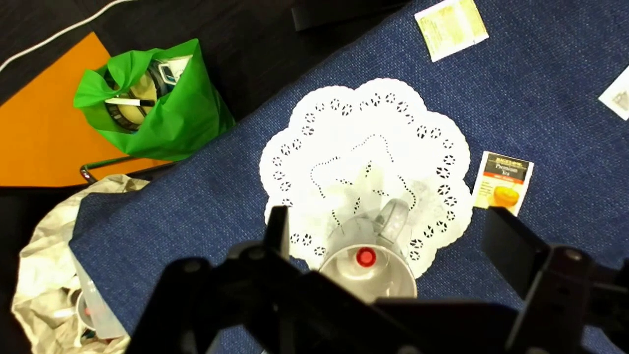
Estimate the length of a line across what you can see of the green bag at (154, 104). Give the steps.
True size: about 31.6 cm
Endpoints: (98, 130), (209, 80)
Apparent size = sqrt((209 - 98)^2 + (130 - 80)^2) = 122 px
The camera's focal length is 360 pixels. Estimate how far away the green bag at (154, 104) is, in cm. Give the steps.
Depth = focal length * true size / apparent size = 360 * 31.6 / 122 = 93.2 cm
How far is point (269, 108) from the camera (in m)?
0.431
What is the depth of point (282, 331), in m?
0.098
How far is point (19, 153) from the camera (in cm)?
126.6
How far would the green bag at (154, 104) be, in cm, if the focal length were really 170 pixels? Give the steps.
Depth = focal length * true size / apparent size = 170 * 31.6 / 122 = 44.0 cm
